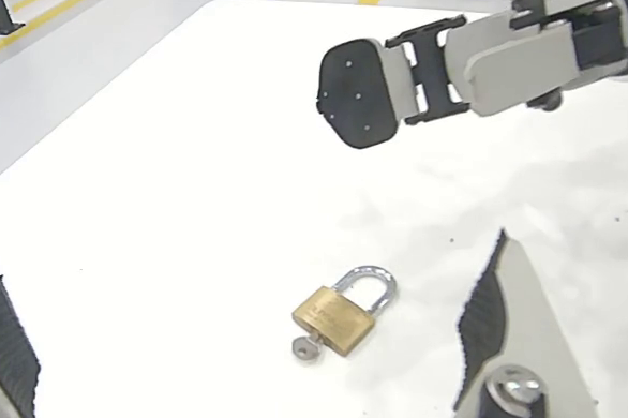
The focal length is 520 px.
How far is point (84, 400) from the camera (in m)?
0.319
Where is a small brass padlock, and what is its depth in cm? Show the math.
Pixel: (333, 321)
Opposite edges: (318, 290), (364, 336)
Size in the image = √((364 - 318)² + (336 - 290)²) = 65 px
Physical size ≈ 4.3 cm
Distance = focal length × physical size / size in the image = 520 × 4.3 / 65 = 34.4 cm
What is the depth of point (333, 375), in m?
0.315
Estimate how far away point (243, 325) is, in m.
0.351
